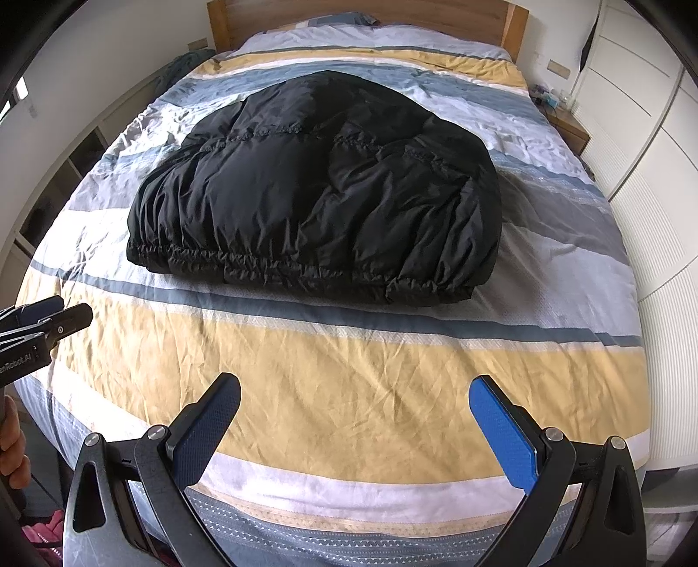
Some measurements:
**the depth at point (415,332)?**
32.0 centimeters.

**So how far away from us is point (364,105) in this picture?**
31.0 centimeters.

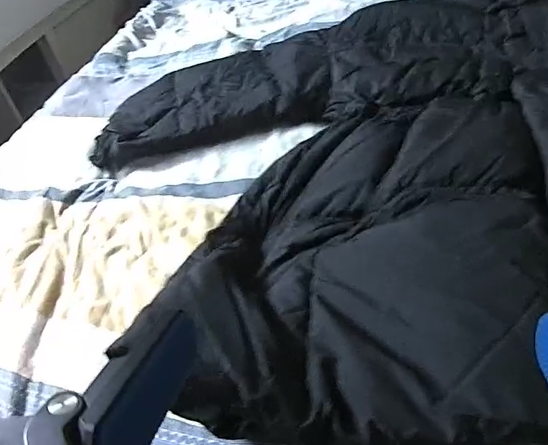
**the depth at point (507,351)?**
18.0 centimeters.

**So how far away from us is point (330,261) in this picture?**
27.8 centimeters.

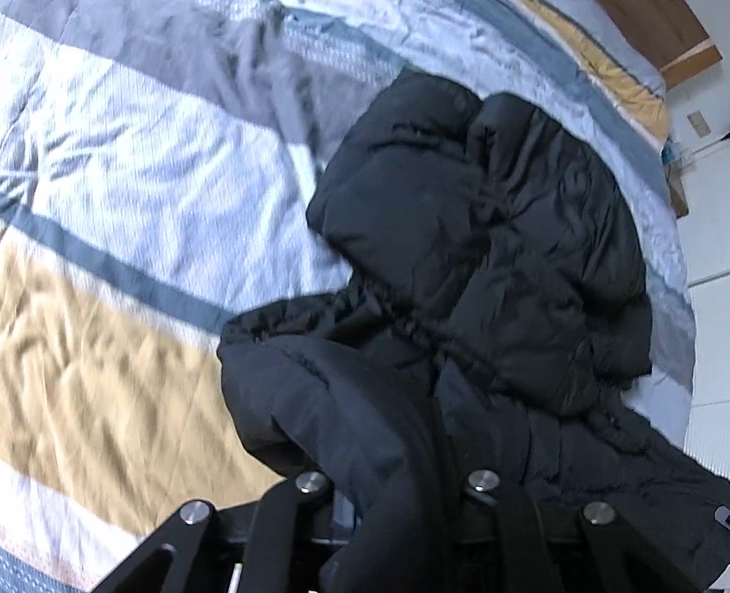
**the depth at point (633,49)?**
96.3 centimeters.

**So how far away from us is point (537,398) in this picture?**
30.8 centimeters.

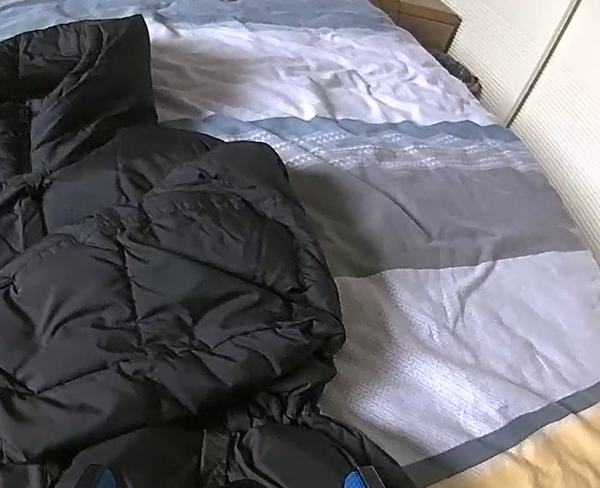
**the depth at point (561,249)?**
58.6 centimeters.

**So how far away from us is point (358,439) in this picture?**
29.6 centimeters.

